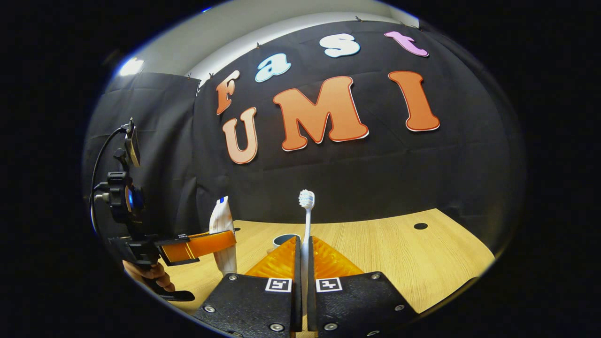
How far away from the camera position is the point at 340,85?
0.489 m

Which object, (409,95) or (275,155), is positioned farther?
(275,155)

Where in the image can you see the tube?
[221, 225]

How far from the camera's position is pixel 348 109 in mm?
501

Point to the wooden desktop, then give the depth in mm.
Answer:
(399,253), 294 mm

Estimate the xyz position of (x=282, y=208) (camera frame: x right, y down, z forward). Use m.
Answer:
(-0.103, 0.203, 0.731)

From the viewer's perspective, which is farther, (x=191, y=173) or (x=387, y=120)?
(x=191, y=173)

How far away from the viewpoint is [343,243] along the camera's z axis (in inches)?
17.94

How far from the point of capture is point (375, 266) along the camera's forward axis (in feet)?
0.913

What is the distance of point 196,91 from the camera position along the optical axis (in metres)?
0.842

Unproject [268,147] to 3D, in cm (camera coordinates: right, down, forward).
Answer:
(-16.5, -14.0, 69.1)

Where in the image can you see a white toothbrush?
(306, 206)

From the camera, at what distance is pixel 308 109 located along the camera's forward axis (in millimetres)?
566

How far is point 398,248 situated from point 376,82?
65.8cm

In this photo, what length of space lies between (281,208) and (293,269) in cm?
66.7

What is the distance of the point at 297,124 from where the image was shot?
23.73 inches

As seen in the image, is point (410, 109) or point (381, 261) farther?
point (410, 109)

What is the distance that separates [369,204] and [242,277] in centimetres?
59.4

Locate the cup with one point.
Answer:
(284, 240)

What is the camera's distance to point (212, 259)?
0.386 metres

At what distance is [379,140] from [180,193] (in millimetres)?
1152
